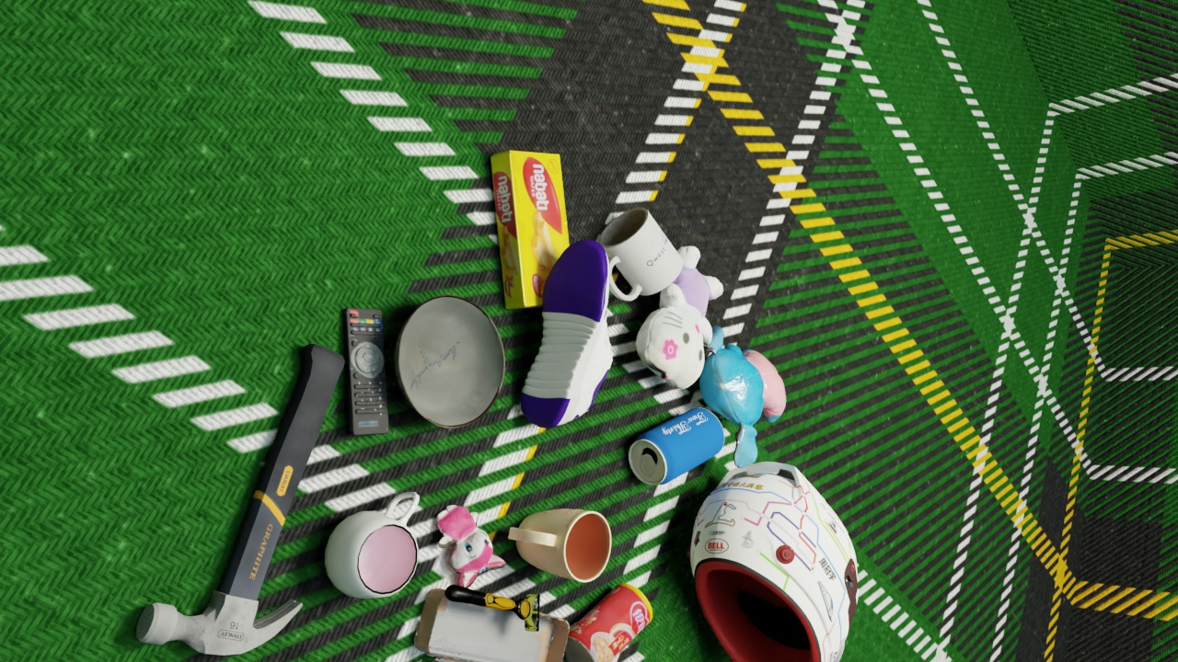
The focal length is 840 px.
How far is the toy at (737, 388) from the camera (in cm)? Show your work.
Edges: (714, 326), (743, 467)
True span ≈ 22.8 cm
Apparent span = √((743 − 714)² + (467 − 326)²) = 144 px
Depth = focal length × true span ÷ apparent span = 840 × 22.8 ÷ 144 = 133.0 cm
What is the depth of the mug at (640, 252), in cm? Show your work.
Edges: (616, 216), (666, 287)
True span ≈ 12.4 cm
Apparent span = √((666 − 616)² + (287 − 216)²) = 87 px
Depth = focal length × true span ÷ apparent span = 840 × 12.4 ÷ 87 = 119.7 cm
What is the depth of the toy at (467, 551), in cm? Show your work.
Edges: (443, 509), (481, 572)
True span ≈ 8.7 cm
Apparent span = √((481 − 443)² + (572 − 509)²) = 74 px
Depth = focal length × true span ÷ apparent span = 840 × 8.7 ÷ 74 = 98.8 cm
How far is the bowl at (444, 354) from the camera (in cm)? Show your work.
Edges: (450, 296), (450, 428)
True span ≈ 15.3 cm
Apparent span = 428 − 296 = 132 px
Depth = focal length × true span ÷ apparent span = 840 × 15.3 ÷ 132 = 97.4 cm
